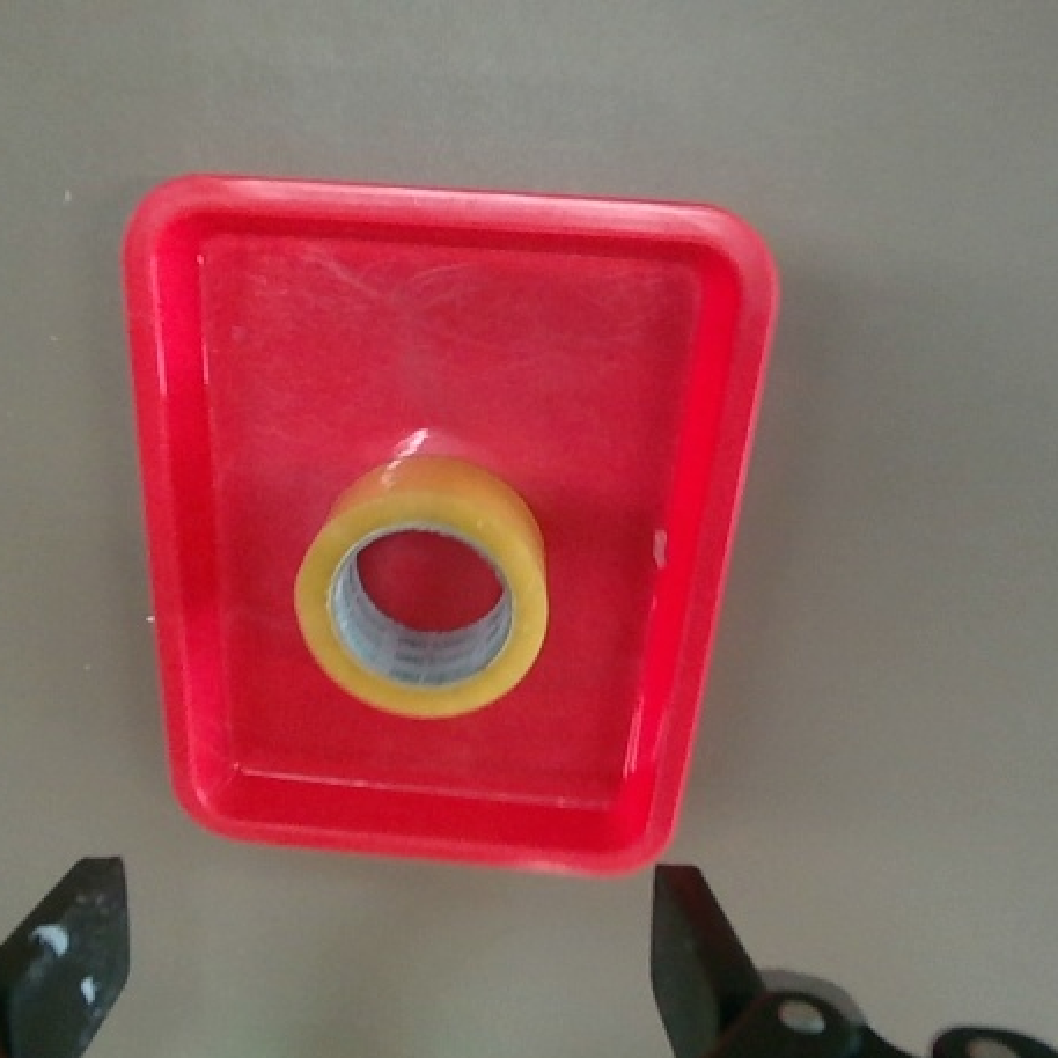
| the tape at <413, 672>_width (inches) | 4.3 |
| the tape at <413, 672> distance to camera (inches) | 16.7 |
